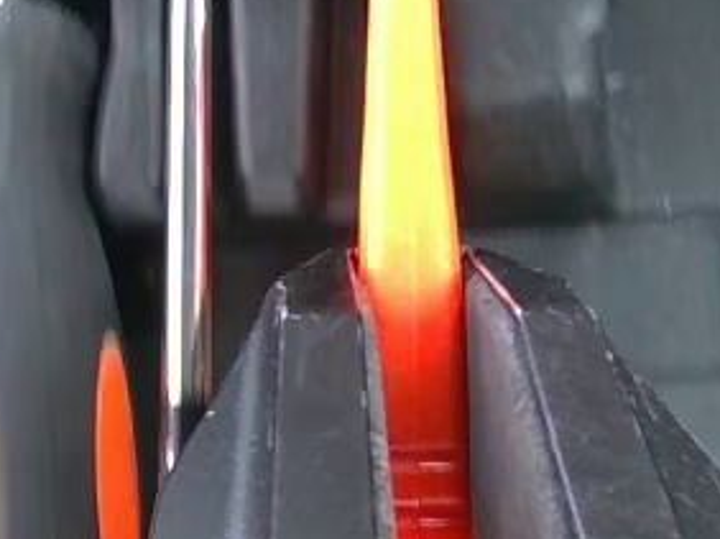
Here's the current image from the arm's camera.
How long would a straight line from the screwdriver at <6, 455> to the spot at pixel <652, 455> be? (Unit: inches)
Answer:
About 2.4in, straight-line.
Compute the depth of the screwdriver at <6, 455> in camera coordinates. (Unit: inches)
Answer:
Roughly 3.8in from the viewpoint.
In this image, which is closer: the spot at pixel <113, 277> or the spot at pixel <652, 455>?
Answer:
The spot at pixel <652, 455> is in front.
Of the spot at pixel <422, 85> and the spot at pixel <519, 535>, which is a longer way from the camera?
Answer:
I'd go with the spot at pixel <422, 85>.
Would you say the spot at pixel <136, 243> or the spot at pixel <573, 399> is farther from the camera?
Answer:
The spot at pixel <136, 243> is further away.
